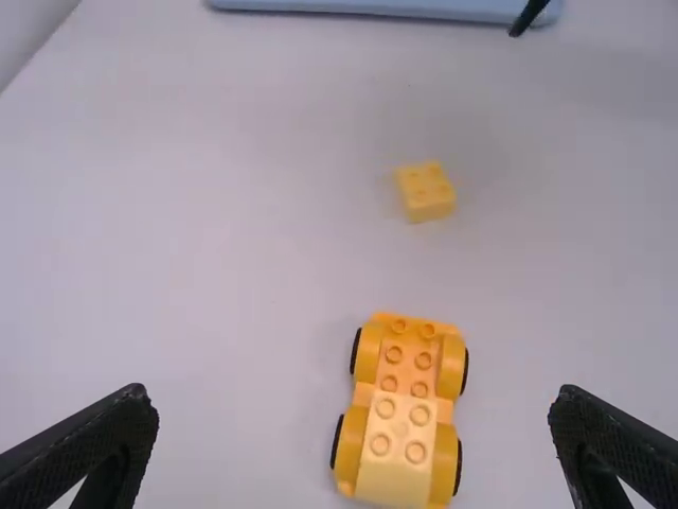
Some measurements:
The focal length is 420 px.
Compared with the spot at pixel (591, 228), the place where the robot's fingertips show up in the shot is lower.
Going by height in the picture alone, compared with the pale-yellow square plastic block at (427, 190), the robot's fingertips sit lower.
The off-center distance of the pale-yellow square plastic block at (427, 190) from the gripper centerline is 5.3 cm to the right.
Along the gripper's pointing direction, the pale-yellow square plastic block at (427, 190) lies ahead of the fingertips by 20.2 cm.
